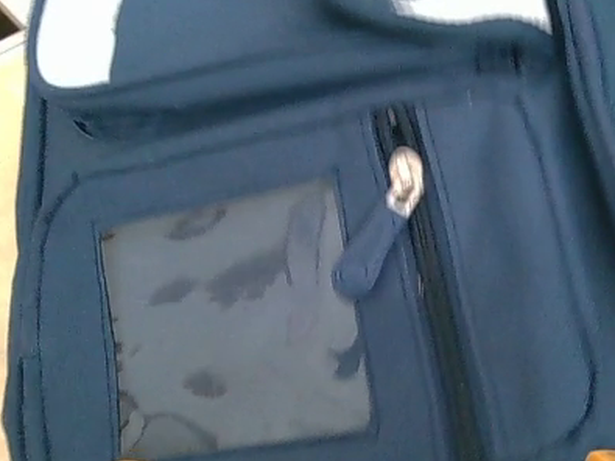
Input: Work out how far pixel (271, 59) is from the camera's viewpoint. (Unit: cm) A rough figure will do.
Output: 21 centimeters
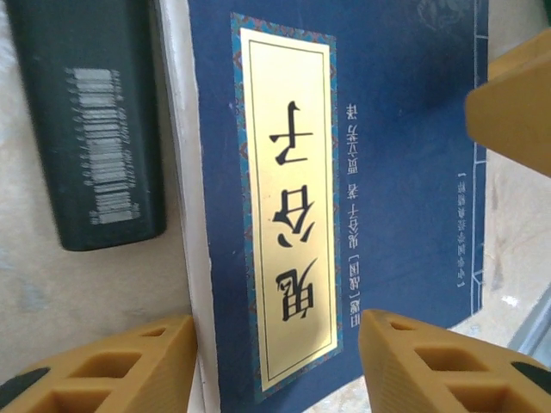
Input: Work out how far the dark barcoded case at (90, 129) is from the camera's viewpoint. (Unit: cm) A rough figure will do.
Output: 7 centimeters
